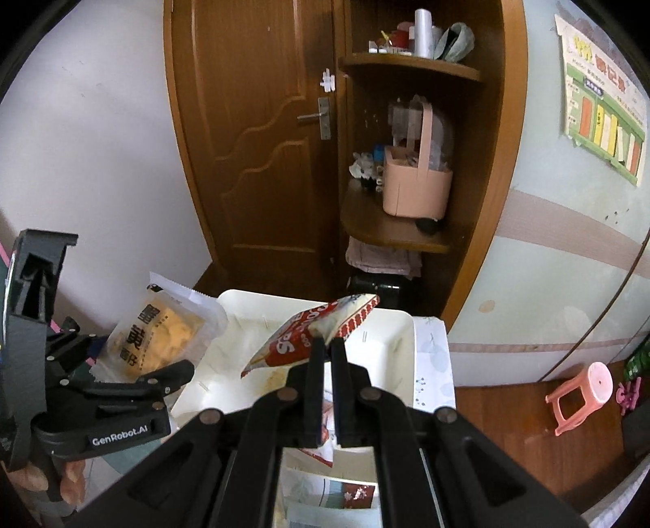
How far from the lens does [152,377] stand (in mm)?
122

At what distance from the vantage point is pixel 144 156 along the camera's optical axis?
82.8 cm

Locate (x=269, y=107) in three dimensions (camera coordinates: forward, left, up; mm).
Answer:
(889, 249, 766)

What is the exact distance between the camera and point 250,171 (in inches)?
44.52

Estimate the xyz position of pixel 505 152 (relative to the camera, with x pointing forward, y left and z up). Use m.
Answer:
(0.312, -0.320, 0.226)

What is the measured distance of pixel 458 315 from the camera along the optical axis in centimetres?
63.8

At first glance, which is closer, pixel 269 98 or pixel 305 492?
pixel 305 492

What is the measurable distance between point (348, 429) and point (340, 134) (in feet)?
3.549

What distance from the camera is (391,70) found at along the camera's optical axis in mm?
681

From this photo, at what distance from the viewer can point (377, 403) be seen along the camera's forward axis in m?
0.073

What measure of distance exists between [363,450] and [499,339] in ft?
2.242

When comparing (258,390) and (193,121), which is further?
(193,121)

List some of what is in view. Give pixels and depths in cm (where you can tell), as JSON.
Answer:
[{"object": "pink stool", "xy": [581, 390]}, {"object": "pink basket", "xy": [414, 179], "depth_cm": 55.8}, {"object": "white plastic bin", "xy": [390, 349], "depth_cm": 40.2}, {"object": "brown door", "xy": [260, 142], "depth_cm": 101.7}]

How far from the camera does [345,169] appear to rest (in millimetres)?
1027

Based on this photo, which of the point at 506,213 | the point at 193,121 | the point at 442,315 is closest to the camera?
the point at 506,213

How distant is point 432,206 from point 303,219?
2.624 feet

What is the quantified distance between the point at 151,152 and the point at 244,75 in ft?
1.870

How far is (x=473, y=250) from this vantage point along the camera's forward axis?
46.7cm
